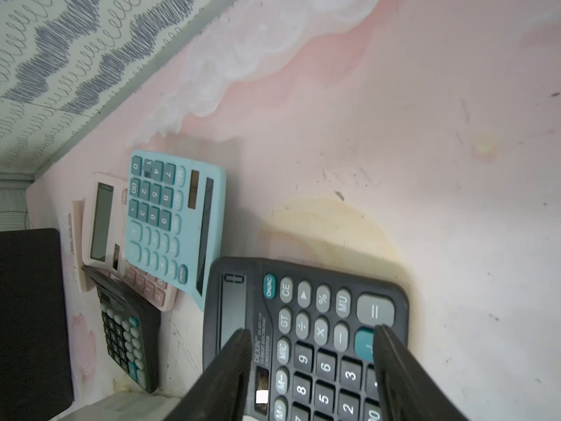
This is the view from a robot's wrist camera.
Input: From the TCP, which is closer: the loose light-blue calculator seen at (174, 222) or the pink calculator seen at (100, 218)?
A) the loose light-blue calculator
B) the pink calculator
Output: A
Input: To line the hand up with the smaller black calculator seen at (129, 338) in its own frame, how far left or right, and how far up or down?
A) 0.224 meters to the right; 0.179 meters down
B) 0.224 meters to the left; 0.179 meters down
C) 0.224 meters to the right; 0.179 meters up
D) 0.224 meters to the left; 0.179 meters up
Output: B
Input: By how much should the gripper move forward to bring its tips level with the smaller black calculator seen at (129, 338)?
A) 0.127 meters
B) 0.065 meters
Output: A
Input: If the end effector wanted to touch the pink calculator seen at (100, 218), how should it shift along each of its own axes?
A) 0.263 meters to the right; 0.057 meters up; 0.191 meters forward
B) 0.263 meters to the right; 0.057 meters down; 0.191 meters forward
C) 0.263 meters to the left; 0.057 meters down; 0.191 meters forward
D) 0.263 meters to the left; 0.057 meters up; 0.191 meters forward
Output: C
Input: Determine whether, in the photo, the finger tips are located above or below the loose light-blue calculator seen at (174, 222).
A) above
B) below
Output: B
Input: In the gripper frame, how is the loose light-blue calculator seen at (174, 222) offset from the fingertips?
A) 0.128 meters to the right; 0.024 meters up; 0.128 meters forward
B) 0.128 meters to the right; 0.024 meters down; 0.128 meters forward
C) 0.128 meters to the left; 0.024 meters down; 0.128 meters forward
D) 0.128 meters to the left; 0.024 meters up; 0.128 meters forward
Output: C
